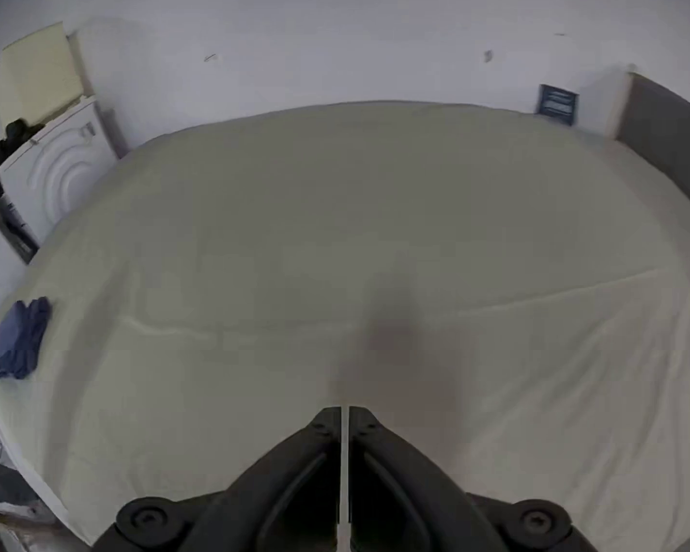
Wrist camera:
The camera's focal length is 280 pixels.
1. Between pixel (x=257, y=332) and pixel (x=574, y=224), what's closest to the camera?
pixel (x=257, y=332)
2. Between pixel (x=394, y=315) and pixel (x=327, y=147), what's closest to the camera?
pixel (x=394, y=315)
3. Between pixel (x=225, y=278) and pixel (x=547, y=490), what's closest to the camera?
pixel (x=547, y=490)
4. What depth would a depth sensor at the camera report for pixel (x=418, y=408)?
202 mm
